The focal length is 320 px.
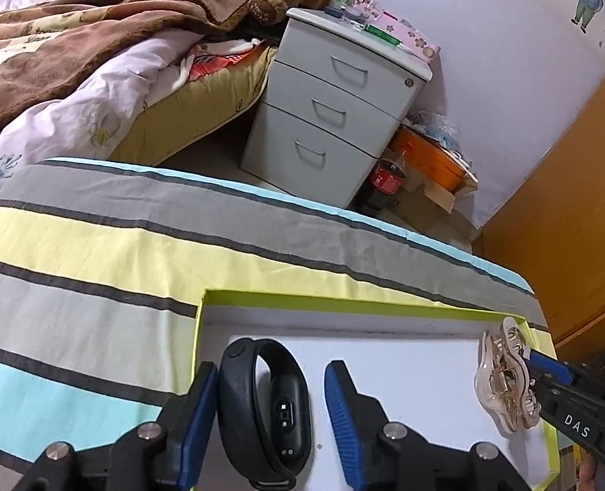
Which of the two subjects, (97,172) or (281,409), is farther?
(97,172)

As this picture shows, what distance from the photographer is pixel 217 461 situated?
116 mm

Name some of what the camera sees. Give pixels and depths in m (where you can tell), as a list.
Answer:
- black fitness band [267, 413]
- striped cloth [94, 262]: 0.157 m

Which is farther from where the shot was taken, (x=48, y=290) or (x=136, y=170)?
(x=136, y=170)

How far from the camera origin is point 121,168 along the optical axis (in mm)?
212

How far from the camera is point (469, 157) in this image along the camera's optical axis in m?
1.192

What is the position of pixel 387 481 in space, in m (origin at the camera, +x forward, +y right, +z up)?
(0.058, 0.022, -0.055)

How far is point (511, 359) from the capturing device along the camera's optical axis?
190 mm

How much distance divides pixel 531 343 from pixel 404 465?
25.9cm

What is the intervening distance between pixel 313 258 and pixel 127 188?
0.143m

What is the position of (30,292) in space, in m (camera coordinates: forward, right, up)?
(0.129, -0.151, -0.021)

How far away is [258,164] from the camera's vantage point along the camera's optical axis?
1.030 meters

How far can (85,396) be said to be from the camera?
11.2 centimetres

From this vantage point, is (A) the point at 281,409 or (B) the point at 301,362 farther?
(B) the point at 301,362

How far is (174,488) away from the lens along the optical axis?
0.171 ft

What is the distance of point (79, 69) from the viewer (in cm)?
38.2

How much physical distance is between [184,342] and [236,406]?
0.214ft

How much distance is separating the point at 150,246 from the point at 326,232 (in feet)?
0.418
